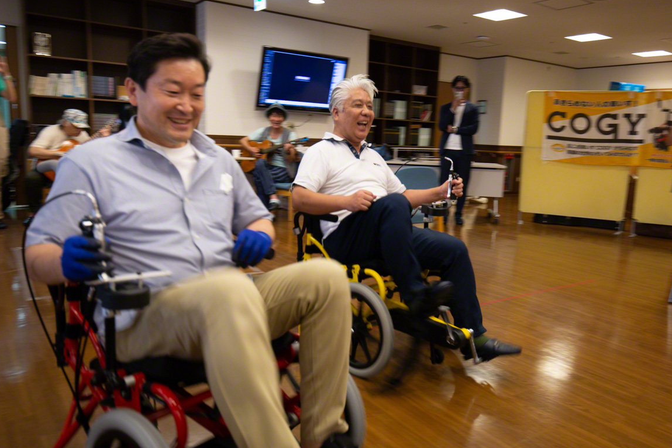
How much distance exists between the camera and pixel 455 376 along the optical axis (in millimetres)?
2009

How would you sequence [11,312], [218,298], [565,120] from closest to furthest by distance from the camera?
[218,298] < [11,312] < [565,120]

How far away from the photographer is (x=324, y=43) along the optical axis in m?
7.19

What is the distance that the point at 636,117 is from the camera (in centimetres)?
507

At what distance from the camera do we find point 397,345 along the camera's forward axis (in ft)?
7.54

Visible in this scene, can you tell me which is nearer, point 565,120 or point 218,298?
point 218,298

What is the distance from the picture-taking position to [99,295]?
92cm

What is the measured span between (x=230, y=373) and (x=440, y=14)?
261 inches

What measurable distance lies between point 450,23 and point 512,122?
331 centimetres

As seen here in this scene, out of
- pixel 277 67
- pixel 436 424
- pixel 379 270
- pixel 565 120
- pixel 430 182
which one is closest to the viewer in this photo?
pixel 436 424

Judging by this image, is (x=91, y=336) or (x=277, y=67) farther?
(x=277, y=67)

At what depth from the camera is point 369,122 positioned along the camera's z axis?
222 cm

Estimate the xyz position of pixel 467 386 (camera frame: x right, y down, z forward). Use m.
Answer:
(0.51, 0.63, 1.93)

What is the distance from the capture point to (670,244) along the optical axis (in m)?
4.85

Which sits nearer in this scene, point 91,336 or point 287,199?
point 91,336

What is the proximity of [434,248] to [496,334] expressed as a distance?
702 mm

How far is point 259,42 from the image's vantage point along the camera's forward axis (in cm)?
661

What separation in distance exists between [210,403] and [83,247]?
794 millimetres

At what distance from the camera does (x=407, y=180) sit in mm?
3065

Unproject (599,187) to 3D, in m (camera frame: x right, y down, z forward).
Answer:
(2.86, -0.40, 5.38)

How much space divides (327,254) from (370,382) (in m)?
0.54

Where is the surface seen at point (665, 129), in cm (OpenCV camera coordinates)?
(324, -93, 485)

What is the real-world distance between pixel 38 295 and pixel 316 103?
5.02m
